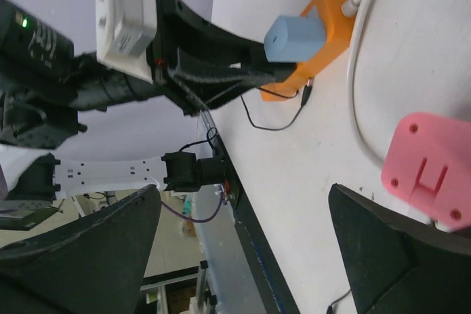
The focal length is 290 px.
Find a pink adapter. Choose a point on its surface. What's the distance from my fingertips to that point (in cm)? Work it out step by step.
Where the fingertips would meet: at (246, 188), depth: about 14.9 cm
Pink adapter: at (456, 164), depth: about 14.9 cm
Forward = object depth - fingertip depth = 14.9 - 14.9 = 0.0 cm
Right of the fingertips: about 10.8 cm
Down from the fingertips: about -1.2 cm
Distance = sqrt(forward^2 + right^2 + down^2) = sqrt(0.0^2 + 10.8^2 + (-1.2)^2) = 10.9 cm
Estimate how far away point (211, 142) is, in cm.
75.7
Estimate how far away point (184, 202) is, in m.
3.182
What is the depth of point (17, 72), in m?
0.226
